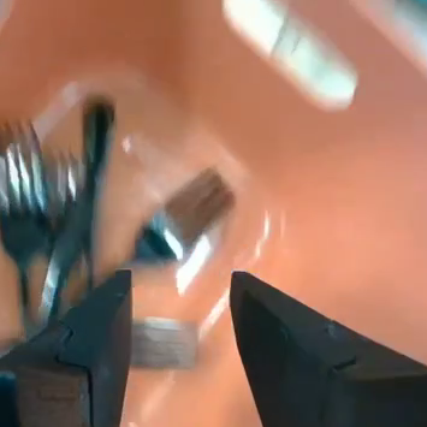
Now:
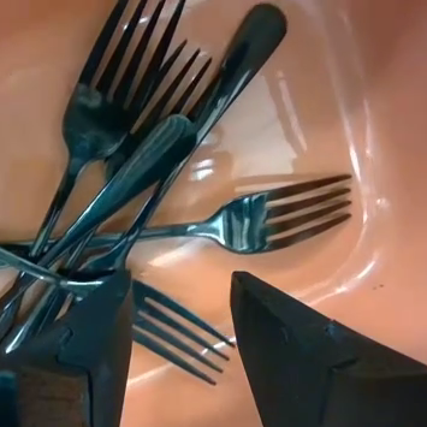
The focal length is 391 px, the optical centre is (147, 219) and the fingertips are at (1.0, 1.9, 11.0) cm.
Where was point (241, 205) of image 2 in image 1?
[153, 234]
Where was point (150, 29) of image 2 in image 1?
[29, 157]
